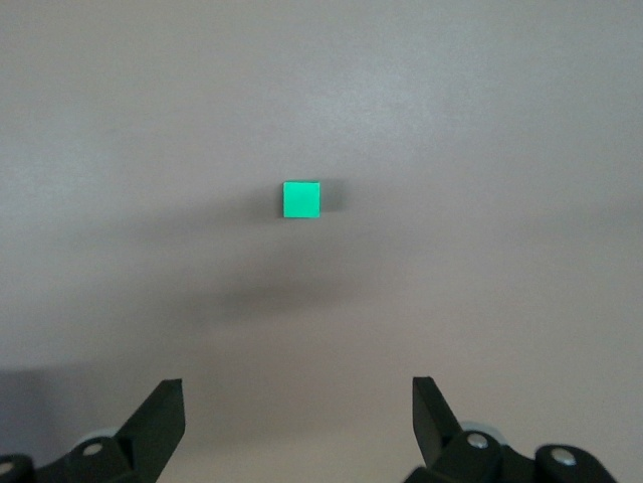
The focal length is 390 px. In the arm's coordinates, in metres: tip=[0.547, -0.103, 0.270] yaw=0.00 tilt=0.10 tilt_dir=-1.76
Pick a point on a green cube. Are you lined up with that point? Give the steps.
Green cube: pixel (302, 195)
Going straight down, the gripper lands at: (316, 245)
Gap right in the image ≈ -0.011 m
Gap up in the image ≈ 0.057 m
Image right, in the arm's axes = (cos(yaw), sin(yaw)) = (cos(0.00), sin(0.00)) = (1.000, 0.000)
Image up, in the arm's axes = (-sin(yaw), cos(yaw)) = (0.000, 1.000)
Move = gap right * image right + gap up * image up = -0.011 * (1.000, 0.000) + 0.057 * (0.000, 1.000) = (-0.011, 0.057) m
Target = tip + move = (0.547, -0.103) + (-0.011, 0.057) = (0.536, -0.046) m
Distance to move = sqrt((-0.011)^2 + 0.057^2) = 0.058 m
Lined up (within 0.02 m)? 0.058 >= 0.02, so no
